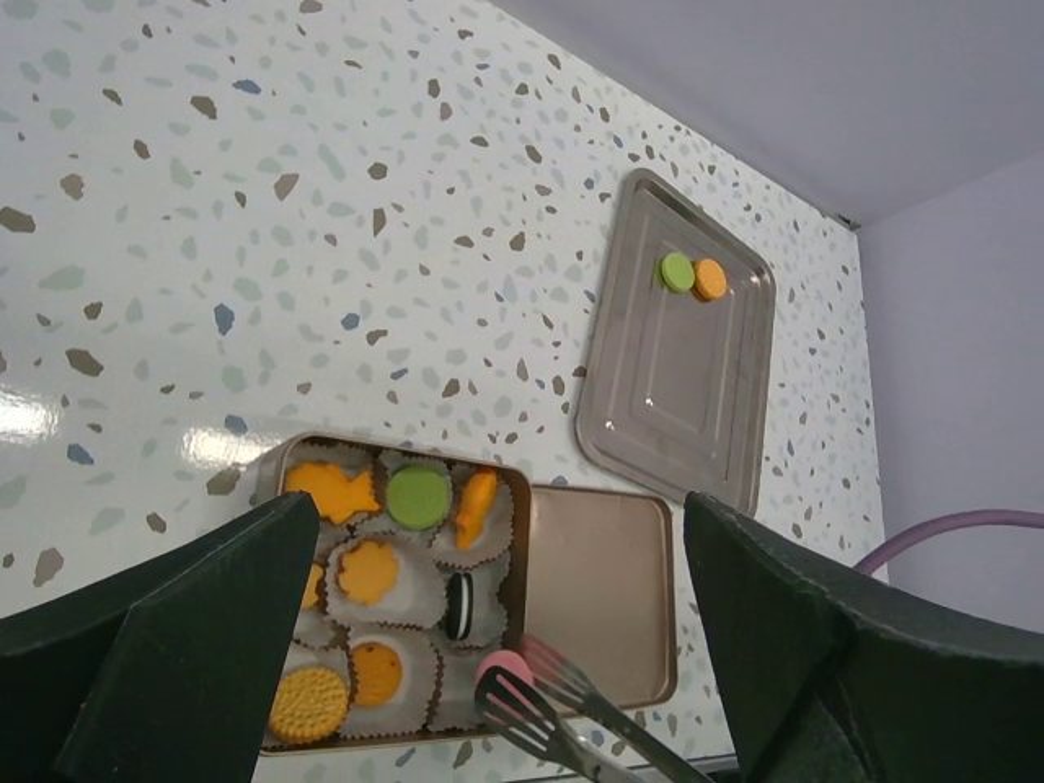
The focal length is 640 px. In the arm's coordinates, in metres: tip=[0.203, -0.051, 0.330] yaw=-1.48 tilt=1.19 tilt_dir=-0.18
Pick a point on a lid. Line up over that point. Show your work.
Lid: at (599, 583)
Spot straight below the gripper: (238, 542)
Offset right in the image: about 0.301 m
Offset up in the image: about -0.029 m
Image right, in the arm's axes = (cos(yaw), sin(yaw)) = (cos(-1.48), sin(-1.48)) = (0.091, -0.996)
Image up, in the arm's axes = (-sin(yaw), cos(yaw)) = (0.996, 0.091)
Move = offset right * image right + offset up * image up = 0.301 * (0.091, -0.996) + (-0.029) * (0.996, 0.091) = (-0.001, -0.302) m
Goal = tip + move = (0.203, -0.051) + (-0.001, -0.302) = (0.202, -0.353) m
Length of the move = sqrt((-0.001)^2 + (-0.302)^2) = 0.302 m
Already lined up (within 0.02 m)? 0.302 >= 0.02, so no
